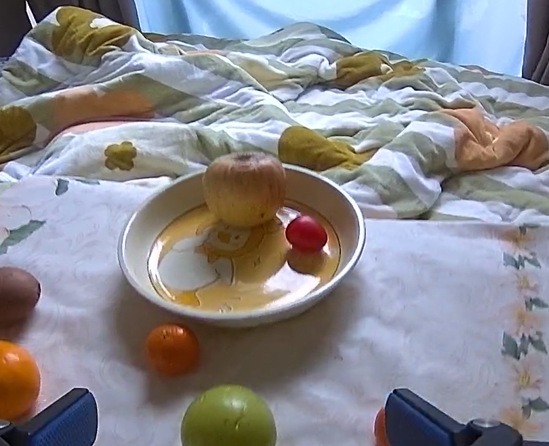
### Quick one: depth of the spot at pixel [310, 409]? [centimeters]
about 30 centimeters

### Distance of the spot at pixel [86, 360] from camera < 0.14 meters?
no

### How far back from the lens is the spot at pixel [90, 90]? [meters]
about 1.03 meters

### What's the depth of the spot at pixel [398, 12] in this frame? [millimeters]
about 1451 millimeters

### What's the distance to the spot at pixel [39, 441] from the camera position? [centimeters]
about 9 centimeters

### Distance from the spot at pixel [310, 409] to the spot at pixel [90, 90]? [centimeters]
about 94 centimeters

